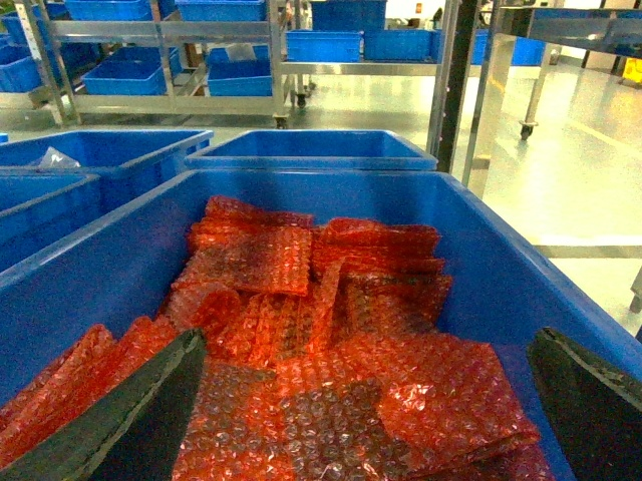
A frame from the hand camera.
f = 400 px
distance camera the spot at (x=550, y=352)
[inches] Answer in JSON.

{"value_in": 3.7}

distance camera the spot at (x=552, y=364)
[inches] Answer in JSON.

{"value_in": 3.6}

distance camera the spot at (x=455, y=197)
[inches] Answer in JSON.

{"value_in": 18.0}

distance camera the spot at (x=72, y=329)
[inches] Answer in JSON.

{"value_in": 11.3}

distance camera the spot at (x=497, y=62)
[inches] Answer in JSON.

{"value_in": 28.5}

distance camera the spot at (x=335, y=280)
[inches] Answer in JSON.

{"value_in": 15.6}

